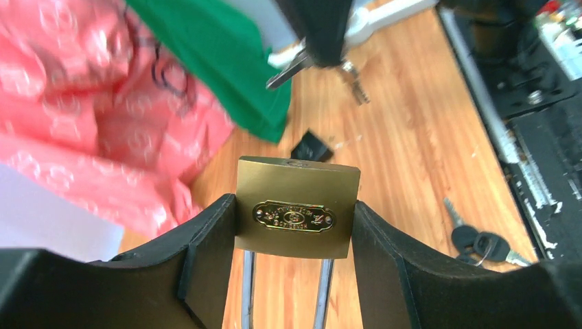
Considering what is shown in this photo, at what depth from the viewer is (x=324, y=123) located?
18.71 inches

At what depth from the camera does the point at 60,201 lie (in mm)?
591

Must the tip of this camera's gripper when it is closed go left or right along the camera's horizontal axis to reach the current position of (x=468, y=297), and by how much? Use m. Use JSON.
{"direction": "right", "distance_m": 0.029}

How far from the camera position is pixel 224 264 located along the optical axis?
118 mm

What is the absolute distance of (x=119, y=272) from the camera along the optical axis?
48mm

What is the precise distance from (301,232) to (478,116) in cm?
31.4

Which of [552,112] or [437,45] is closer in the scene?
[552,112]

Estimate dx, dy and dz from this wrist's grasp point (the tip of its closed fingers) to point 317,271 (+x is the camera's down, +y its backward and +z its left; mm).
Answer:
(112, -221, -27)

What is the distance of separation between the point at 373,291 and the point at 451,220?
10.12 inches

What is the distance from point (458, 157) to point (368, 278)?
288 mm

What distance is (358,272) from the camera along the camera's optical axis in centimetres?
12.2

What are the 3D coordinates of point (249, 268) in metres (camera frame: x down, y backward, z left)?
(0.051, -0.149, 0.024)

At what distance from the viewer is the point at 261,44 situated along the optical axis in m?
0.65

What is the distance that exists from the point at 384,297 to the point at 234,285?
38.5cm

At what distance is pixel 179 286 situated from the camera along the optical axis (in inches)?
2.86

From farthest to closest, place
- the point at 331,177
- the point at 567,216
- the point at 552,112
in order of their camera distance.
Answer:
the point at 552,112 → the point at 567,216 → the point at 331,177

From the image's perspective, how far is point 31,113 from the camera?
14.61 inches

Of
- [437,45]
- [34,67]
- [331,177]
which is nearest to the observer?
[331,177]

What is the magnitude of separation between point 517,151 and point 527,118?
0.132 ft

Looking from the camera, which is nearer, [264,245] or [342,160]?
[264,245]

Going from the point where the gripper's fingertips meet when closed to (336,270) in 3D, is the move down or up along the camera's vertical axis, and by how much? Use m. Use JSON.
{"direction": "down", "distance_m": 0.106}

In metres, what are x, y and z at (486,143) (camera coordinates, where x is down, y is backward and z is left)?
(-0.027, -0.329, -0.214)

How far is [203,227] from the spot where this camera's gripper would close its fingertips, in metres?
0.06

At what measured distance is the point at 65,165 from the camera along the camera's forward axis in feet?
1.25

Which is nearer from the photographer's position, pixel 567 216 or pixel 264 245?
pixel 264 245

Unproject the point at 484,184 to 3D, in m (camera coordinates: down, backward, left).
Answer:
(0.018, -0.312, -0.200)

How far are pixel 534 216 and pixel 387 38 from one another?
0.34 metres
